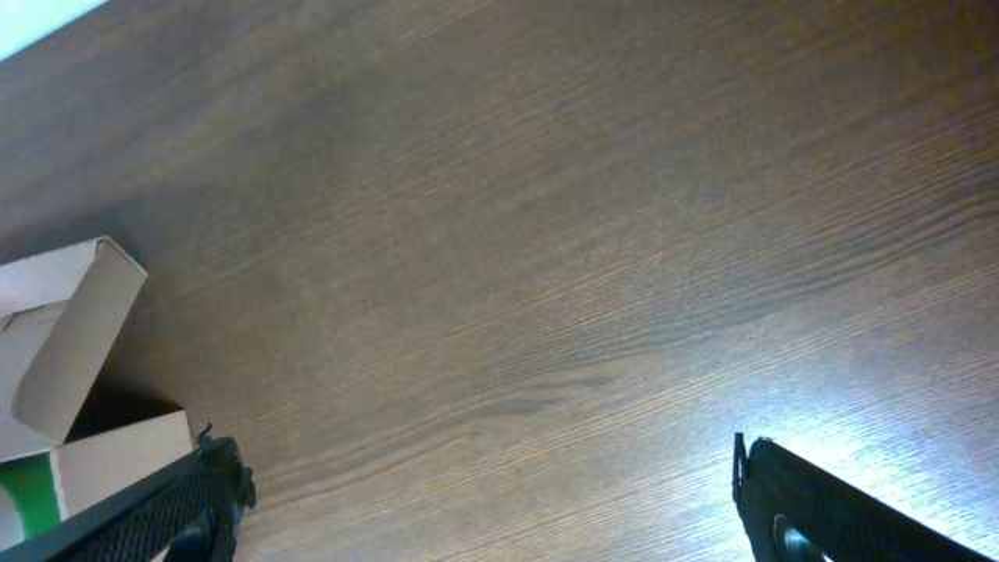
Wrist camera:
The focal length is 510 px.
Along the tool's pointing axis, how far past the tip is the cardboard at pixel (60,345)?
(1) 17.9 cm
(2) 9.7 cm
1

The cardboard at pixel (60,345) — left of the gripper or not?
(1) Yes
(2) No
1

